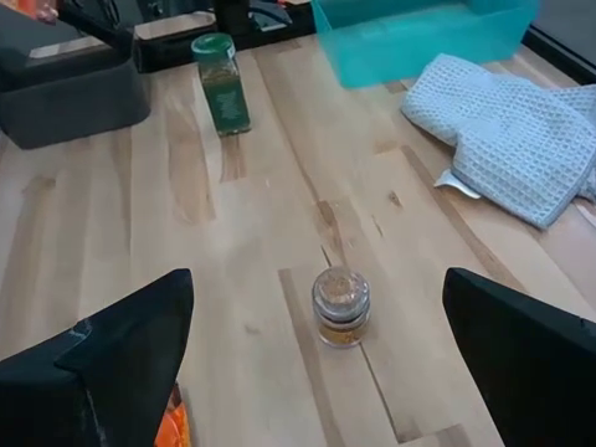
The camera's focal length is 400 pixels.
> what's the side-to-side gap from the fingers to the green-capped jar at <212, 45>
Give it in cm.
9.3 to the left
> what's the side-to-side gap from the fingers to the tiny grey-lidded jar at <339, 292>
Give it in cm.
2.1 to the right
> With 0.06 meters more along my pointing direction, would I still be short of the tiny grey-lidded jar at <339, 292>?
Yes.
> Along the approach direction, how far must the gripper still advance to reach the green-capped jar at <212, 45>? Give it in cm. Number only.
36.0
